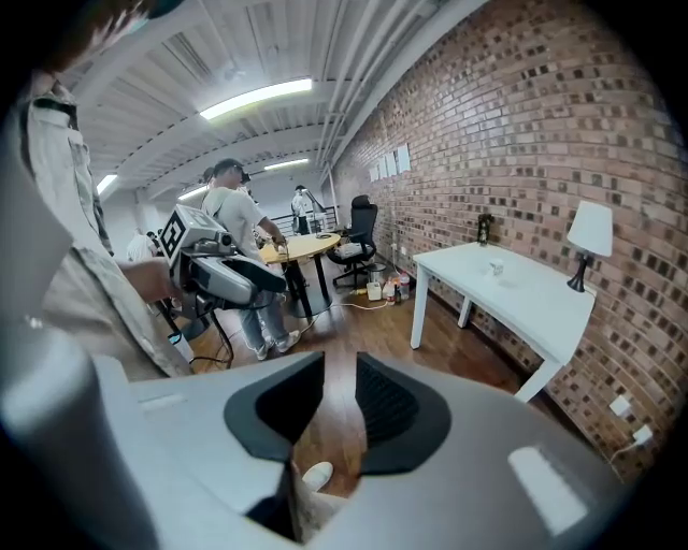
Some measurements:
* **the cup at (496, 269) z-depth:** 48.2 cm
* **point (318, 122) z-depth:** 266.3 cm
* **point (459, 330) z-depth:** 121.3 cm
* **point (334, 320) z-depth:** 166.2 cm
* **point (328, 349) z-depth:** 133.0 cm
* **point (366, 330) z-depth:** 146.7 cm
